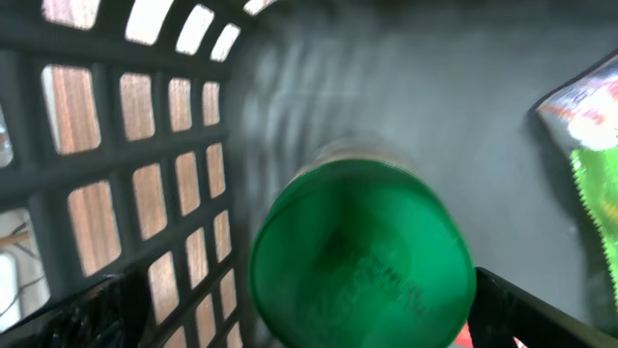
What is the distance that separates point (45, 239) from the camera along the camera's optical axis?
77 millimetres

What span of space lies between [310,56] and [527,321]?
5.38 inches

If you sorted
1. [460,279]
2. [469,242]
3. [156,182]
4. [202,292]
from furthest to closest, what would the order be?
[469,242] → [202,292] → [156,182] → [460,279]

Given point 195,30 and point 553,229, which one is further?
point 553,229

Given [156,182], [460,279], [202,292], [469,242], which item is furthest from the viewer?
[469,242]

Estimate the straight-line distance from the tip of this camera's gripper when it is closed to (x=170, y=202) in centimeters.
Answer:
6.4

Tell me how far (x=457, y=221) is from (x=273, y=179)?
102 millimetres

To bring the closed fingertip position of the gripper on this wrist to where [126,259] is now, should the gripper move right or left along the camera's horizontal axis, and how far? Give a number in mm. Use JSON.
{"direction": "left", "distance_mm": 59}

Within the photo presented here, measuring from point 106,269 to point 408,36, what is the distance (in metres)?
0.154

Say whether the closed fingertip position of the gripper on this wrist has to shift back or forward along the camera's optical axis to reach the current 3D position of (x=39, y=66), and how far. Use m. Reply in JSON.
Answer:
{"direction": "back", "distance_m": 0.022}

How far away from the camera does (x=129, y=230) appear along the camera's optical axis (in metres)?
0.103

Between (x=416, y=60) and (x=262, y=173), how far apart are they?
0.099 m

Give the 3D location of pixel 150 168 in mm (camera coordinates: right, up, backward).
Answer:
(-56, 2, -110)

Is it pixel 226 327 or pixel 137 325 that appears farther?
pixel 226 327

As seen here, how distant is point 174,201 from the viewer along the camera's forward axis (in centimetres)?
12.4

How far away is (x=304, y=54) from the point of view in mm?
158

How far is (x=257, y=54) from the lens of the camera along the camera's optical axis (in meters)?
0.158

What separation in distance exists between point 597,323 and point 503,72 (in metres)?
0.143

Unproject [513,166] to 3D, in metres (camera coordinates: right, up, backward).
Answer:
(0.101, 0.004, -0.155)

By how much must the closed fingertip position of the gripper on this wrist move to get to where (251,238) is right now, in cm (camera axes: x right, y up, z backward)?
(-3.3, -0.3, -8.8)

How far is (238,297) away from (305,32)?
14.9 cm

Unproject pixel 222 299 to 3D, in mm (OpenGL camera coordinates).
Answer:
(-46, -65, -163)

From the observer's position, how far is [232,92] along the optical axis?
160mm

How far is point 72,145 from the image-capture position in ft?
0.269

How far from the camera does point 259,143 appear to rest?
0.172m

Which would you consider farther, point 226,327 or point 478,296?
point 226,327

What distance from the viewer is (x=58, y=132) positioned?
0.078m
